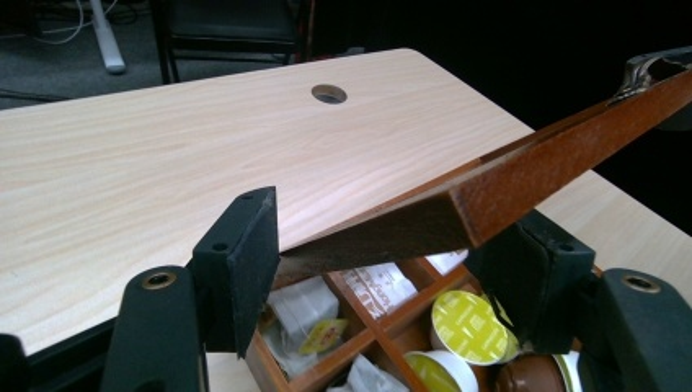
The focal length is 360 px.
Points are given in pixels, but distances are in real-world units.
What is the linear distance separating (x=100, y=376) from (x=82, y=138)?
0.362 meters

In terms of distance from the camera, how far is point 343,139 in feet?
1.382

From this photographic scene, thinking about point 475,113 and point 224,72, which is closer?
point 475,113

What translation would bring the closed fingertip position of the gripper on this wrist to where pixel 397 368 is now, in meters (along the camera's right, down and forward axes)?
(0.019, 0.090, 0.087)

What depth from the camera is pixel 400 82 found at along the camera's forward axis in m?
0.552

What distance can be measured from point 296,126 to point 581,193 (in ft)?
1.195

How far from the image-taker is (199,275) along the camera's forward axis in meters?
0.071

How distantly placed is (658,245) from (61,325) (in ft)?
1.860

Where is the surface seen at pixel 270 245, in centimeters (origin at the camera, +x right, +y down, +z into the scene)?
(-2.0, 1.3, 9.1)

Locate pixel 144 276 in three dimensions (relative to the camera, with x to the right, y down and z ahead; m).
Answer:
(-0.038, 0.015, 0.067)

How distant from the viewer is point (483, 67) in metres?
0.952

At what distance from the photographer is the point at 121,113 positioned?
0.375 m

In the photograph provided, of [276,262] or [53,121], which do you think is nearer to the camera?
[276,262]

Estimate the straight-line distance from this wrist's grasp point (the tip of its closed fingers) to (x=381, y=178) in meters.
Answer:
0.277

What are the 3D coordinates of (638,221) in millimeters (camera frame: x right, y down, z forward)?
(354, 30, 425)

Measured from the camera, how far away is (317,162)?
0.384 metres

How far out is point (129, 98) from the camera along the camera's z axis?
395 mm

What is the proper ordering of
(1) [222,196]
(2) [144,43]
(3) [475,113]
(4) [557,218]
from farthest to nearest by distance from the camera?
(2) [144,43], (3) [475,113], (4) [557,218], (1) [222,196]

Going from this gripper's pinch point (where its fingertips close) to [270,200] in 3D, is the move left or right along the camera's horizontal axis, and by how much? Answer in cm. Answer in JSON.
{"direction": "left", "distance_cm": 3.0}

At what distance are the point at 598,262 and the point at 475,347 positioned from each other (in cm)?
22.2

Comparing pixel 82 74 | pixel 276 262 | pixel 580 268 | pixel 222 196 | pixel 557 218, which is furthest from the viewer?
pixel 82 74

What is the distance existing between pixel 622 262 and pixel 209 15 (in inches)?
44.81

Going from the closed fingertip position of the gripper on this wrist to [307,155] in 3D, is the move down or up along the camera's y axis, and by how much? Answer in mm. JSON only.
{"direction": "up", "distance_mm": 52}

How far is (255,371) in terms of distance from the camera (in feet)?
0.705

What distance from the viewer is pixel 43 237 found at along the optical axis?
0.264 metres

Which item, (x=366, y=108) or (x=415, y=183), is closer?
(x=415, y=183)

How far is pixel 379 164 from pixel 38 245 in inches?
12.19
